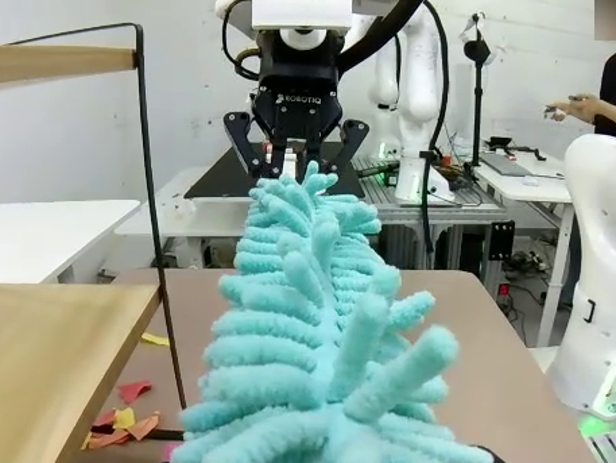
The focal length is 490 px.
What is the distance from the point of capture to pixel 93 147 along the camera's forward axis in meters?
2.613

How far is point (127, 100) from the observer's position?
2.977m

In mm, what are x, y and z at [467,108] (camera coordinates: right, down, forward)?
(914, -717, 2657)

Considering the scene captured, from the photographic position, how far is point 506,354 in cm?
54.6

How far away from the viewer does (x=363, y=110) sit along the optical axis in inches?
116.20

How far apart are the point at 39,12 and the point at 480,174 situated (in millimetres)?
2083

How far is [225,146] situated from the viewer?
3.111 meters

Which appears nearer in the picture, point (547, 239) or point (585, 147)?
point (585, 147)

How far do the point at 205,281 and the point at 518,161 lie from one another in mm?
1891

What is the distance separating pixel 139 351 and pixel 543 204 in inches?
63.33

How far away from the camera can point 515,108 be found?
3.055 meters

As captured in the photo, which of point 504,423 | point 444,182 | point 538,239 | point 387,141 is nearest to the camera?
point 504,423

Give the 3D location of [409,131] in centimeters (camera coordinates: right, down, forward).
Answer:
(36.1, -36.0, 169.7)

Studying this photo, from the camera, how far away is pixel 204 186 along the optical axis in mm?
1708

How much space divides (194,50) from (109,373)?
2.993 meters

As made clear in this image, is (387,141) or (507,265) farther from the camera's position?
(507,265)

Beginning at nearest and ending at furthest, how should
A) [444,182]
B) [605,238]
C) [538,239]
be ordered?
[605,238] < [444,182] < [538,239]

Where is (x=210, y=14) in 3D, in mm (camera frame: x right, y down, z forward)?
(-600, -1389, 2854)

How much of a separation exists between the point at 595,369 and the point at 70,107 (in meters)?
2.539

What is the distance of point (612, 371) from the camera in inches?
22.87

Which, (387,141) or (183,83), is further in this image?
(183,83)

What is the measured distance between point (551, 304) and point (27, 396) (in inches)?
80.00

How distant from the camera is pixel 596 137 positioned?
594 mm
